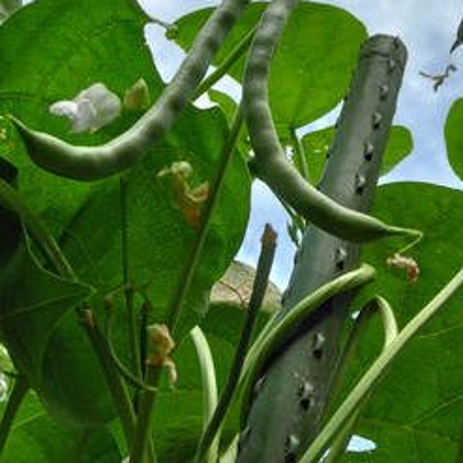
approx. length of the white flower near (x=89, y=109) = 0.02m
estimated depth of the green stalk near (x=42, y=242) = 0.52m
